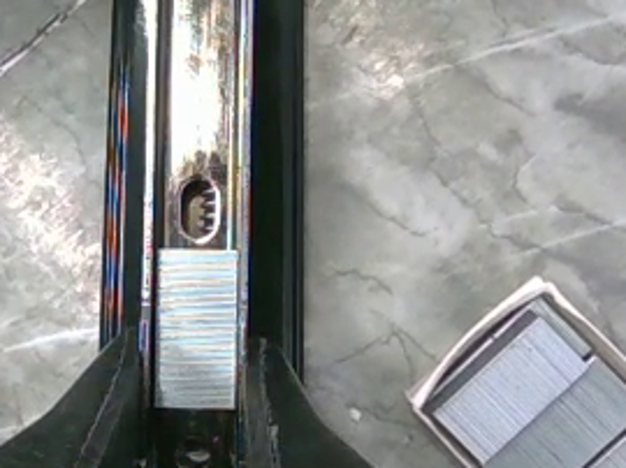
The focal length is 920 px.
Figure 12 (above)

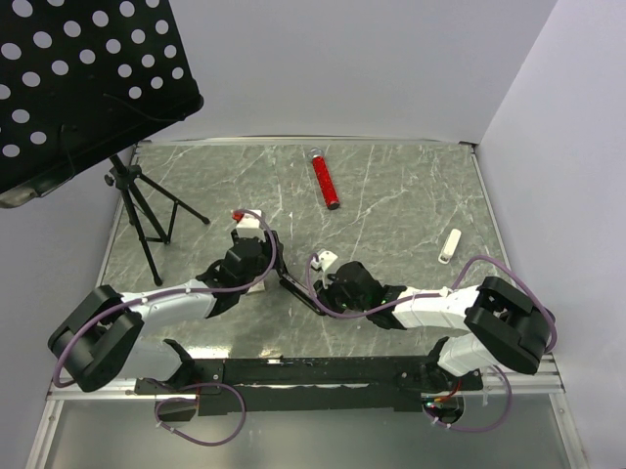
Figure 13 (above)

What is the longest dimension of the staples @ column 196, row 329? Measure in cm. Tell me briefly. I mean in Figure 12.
2.4 cm end to end.

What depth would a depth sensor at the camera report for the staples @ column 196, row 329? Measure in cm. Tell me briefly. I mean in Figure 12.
Roughly 13.8 cm from the viewpoint.

